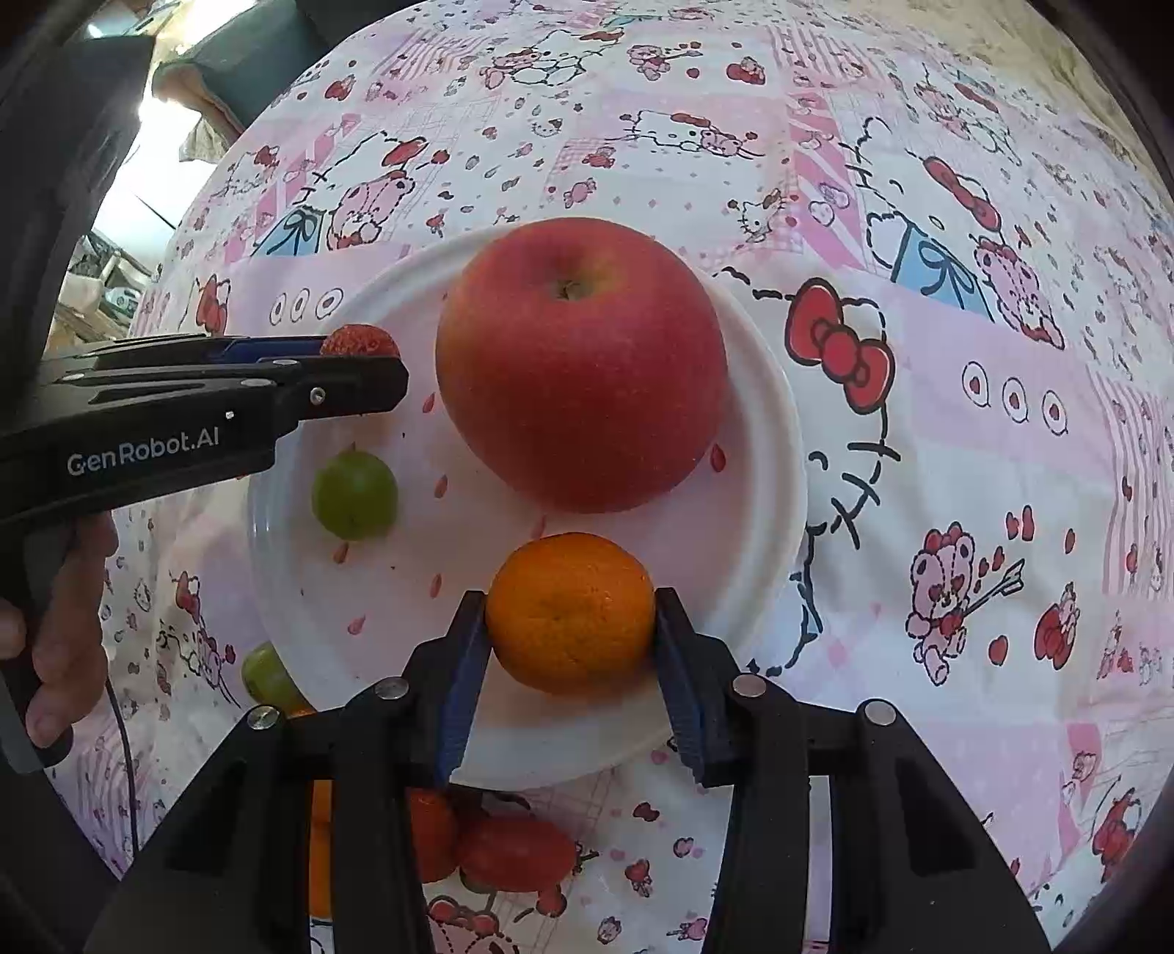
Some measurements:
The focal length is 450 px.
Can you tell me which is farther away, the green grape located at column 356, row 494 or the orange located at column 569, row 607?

The green grape

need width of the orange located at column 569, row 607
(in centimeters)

3.9 cm

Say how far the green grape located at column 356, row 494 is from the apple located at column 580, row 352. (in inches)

3.7 in

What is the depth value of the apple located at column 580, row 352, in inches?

3.5 in

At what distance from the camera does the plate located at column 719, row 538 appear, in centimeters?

12.7 cm

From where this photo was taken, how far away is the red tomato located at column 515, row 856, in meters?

0.099 m

